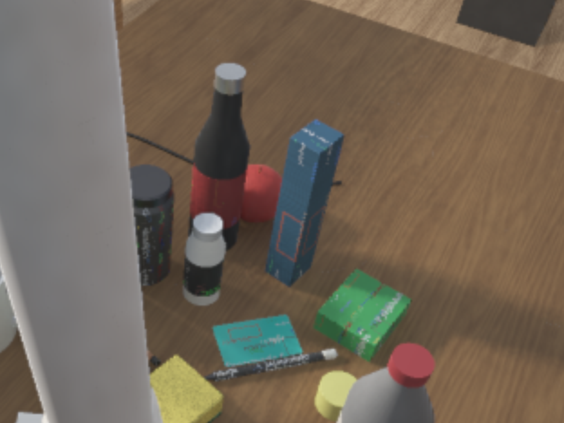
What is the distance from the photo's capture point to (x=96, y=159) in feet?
0.969

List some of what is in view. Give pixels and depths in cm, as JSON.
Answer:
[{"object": "box", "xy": [362, 313], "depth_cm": 81.3}, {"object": "card", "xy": [257, 340], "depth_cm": 80.1}, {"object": "jar", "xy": [152, 221], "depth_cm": 76.1}]

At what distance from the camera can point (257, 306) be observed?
837 millimetres

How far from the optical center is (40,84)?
0.847 ft

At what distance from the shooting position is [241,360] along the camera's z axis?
2.556 feet

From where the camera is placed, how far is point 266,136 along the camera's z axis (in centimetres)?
106.4

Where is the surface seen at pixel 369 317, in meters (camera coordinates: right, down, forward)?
(0.092, 0.113, 0.811)

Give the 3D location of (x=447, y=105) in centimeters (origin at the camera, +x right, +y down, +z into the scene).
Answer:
(24.4, -15.7, 117.5)

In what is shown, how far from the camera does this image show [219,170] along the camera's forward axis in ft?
2.624

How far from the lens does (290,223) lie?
80.7 cm

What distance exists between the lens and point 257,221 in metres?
0.910
